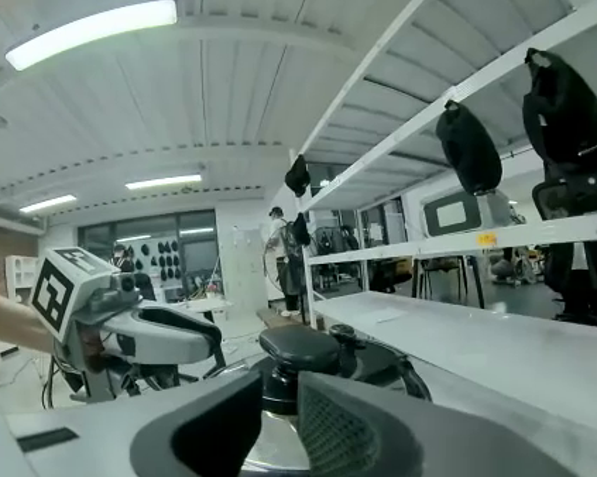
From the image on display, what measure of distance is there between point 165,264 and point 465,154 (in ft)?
16.723

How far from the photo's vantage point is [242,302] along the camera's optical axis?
166.31 inches

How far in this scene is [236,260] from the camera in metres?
4.357

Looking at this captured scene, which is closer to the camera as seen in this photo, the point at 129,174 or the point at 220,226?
the point at 129,174

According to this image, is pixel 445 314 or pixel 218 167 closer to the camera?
pixel 445 314

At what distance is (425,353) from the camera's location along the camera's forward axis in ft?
2.248

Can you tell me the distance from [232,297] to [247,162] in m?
2.669

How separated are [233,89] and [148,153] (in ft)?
5.681

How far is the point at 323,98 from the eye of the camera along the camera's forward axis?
2418mm

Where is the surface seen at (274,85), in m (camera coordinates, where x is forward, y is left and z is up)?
(2.114, 0.233, 1.673)

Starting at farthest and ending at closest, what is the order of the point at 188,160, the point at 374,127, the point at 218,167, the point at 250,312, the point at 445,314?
1. the point at 250,312
2. the point at 218,167
3. the point at 188,160
4. the point at 374,127
5. the point at 445,314

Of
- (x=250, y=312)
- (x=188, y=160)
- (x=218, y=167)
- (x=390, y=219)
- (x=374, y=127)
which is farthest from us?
(x=390, y=219)

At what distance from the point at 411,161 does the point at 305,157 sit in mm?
921

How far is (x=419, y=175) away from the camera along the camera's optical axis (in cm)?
122.5

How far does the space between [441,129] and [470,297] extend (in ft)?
9.335

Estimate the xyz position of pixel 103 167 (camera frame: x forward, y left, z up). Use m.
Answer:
(2.531, 2.943, 1.217)

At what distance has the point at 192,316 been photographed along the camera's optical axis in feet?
0.728

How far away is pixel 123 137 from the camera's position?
2216 mm

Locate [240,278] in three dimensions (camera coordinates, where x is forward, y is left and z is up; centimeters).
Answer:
(430.5, 121.3, -82.9)

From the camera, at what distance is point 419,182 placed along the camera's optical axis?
4.353 ft

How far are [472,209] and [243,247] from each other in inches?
164.65

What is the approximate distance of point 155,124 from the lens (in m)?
2.235

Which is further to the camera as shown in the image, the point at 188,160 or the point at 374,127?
the point at 188,160
